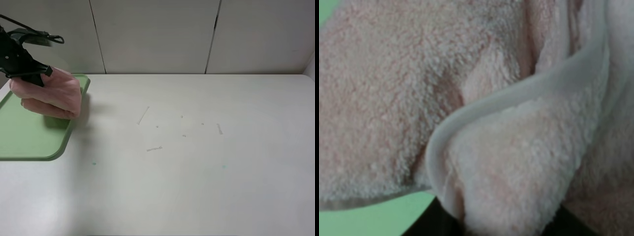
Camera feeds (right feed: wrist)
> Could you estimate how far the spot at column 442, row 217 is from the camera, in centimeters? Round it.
Close to 9 cm.
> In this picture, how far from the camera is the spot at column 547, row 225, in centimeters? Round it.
Close to 8 cm.
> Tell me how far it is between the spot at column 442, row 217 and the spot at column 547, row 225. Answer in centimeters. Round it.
3 cm
